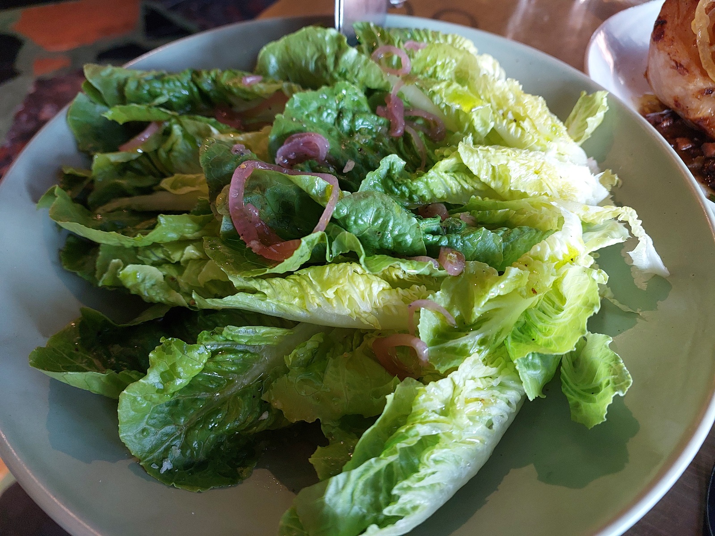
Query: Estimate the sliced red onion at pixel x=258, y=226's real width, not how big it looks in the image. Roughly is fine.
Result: approx. 0.04 m
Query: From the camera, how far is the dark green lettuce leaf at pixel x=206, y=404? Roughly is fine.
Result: approx. 0.21 m
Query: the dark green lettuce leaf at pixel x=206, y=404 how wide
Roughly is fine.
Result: approx. 0.05 m
